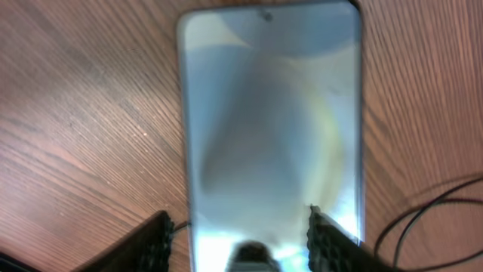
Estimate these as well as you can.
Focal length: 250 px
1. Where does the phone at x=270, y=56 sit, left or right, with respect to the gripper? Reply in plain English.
Easy: right.
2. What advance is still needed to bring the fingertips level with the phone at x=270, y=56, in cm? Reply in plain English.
The phone at x=270, y=56 is 13.4 cm ahead.
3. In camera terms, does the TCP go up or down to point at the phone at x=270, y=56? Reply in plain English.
Up from the camera's view.
